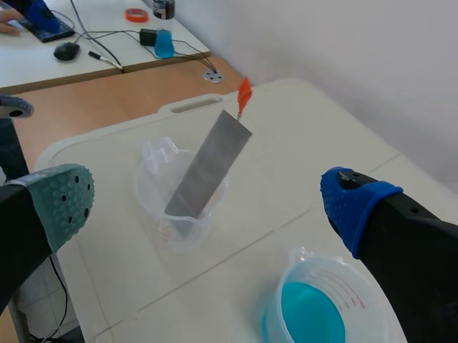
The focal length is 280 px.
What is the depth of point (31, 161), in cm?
63.6
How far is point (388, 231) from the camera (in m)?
0.080
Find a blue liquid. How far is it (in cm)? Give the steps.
Location: (164, 46)
Endpoints: (154, 44), (172, 44)
Apparent size = 172 - 154 = 18 px
Actual size ~ 6.0 cm
Distance from the camera = focal length * actual size / apparent size = 280 * 6.0 / 18 = 93.3 cm
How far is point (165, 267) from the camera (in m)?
0.315
